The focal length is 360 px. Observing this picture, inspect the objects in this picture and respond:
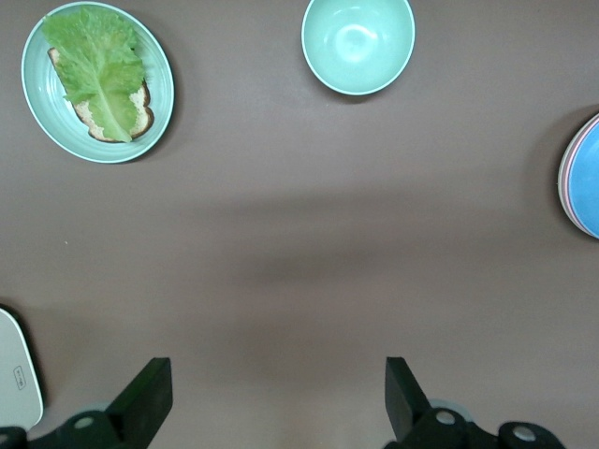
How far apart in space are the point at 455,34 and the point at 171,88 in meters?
0.382

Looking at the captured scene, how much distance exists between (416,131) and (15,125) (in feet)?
1.875

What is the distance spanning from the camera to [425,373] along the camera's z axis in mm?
601

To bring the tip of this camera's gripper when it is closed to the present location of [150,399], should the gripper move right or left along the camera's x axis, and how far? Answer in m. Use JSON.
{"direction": "left", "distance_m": 0.044}

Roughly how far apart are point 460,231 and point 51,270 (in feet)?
2.098

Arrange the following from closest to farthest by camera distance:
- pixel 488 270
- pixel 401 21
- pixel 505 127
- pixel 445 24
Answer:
pixel 401 21 → pixel 445 24 → pixel 505 127 → pixel 488 270

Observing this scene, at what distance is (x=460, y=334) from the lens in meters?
0.581

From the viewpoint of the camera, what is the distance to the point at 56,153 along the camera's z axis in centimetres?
52.4

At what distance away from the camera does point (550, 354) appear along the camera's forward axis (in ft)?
1.927

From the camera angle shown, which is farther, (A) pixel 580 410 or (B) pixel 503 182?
(A) pixel 580 410

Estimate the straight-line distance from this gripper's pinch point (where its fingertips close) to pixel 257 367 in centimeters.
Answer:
47.7

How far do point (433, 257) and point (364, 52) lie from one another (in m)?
0.309

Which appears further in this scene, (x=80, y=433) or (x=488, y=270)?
(x=488, y=270)

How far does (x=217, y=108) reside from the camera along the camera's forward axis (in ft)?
1.654

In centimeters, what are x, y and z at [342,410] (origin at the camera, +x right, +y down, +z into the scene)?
(6.8, 31.4, 62.3)

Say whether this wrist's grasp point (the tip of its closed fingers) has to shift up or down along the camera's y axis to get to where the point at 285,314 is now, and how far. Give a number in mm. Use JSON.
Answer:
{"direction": "down", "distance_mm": 75}

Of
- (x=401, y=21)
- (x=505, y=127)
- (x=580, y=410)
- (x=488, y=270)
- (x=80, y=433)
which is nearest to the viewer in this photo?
(x=80, y=433)

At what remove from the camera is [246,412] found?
0.629m

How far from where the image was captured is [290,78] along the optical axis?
0.492 m

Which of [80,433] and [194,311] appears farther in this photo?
[194,311]

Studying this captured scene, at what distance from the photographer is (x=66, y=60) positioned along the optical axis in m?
0.468

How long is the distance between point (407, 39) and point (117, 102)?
1.244 feet

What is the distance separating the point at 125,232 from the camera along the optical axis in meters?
0.552

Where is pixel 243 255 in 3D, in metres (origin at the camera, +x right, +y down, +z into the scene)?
(-0.090, 0.042, 0.556)

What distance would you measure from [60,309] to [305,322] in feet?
1.316

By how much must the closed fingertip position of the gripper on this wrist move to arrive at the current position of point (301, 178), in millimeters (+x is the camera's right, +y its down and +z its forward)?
(9, -135, 360)

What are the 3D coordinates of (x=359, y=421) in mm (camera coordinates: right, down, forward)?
(100, 336, 628)
